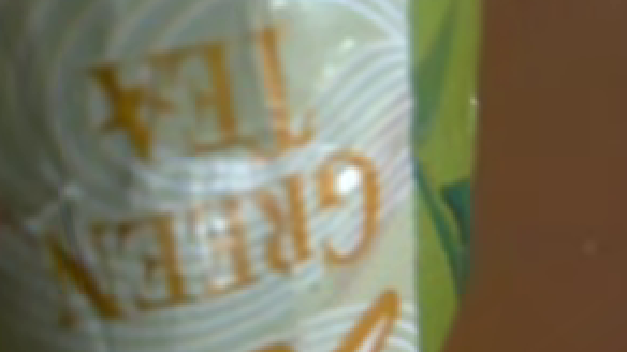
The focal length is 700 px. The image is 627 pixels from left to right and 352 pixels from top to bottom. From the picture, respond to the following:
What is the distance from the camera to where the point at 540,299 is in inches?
14.67

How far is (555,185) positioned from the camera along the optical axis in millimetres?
293

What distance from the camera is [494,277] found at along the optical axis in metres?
0.365

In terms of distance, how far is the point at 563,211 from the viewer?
12.04 inches

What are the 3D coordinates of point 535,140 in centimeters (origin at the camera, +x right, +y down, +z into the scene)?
(8.0, -1.4, 27.4)

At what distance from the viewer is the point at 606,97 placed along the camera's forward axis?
24.8 cm

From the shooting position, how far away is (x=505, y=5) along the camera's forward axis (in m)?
0.223

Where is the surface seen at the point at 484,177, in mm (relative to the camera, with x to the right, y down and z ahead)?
(67, 0, 298)

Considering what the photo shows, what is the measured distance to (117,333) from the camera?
0.174 feet

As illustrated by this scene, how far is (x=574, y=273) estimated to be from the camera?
346mm

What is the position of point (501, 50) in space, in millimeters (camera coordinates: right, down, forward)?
(60, -41, 239)

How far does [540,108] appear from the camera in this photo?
259 mm
